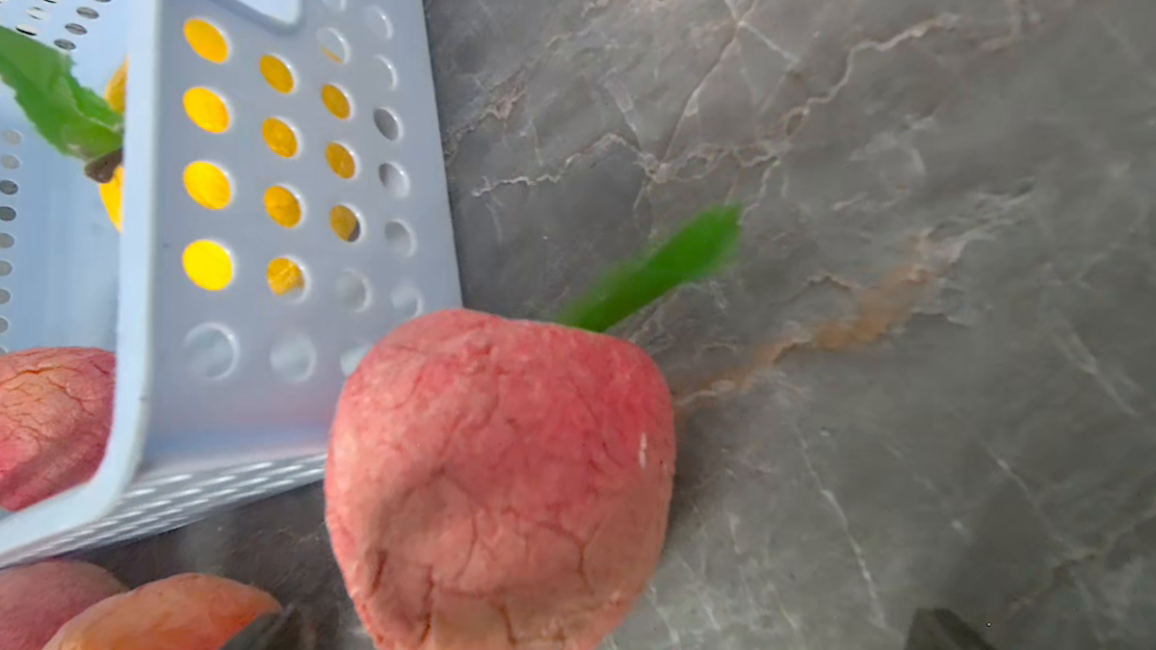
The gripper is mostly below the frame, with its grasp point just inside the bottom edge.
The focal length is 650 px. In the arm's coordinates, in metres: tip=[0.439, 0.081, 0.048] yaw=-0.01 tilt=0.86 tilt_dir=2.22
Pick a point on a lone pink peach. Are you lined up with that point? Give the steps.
Lone pink peach: pixel (502, 501)
Going straight down, the gripper lands at: (723, 584)
Error right in the picture ≈ -0.014 m
Error up in the picture ≈ 0.018 m
Picture right, in the arm's axes = (cos(yaw), sin(yaw)) = (cos(-0.01), sin(-0.01)) = (1.000, -0.010)
Picture up, in the arm's axes = (-sin(yaw), cos(yaw)) = (0.010, 1.000)
Move = error right · picture right + error up · picture up = -0.014 · (1.000, -0.010) + 0.018 · (0.010, 1.000) = (-0.014, 0.018) m
New position = tip + move = (0.439, 0.081) + (-0.014, 0.018) = (0.425, 0.099) m
Length of the move = √((-0.014)² + 0.018²) = 0.023 m
Lined up (within 0.02 m)? 0.023 ≥ 0.02, so no
